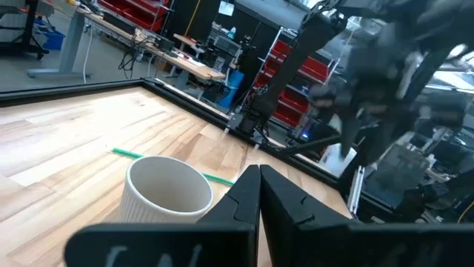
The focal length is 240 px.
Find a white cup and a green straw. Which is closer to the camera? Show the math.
White cup: at (167, 196), depth ≈ 26.1 cm
Green straw: at (119, 151), depth ≈ 41.4 cm
Comparison: 26.1 < 41.4
Answer: white cup
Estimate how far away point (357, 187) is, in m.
0.69
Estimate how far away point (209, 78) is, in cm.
209.7
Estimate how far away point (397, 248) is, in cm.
3.4
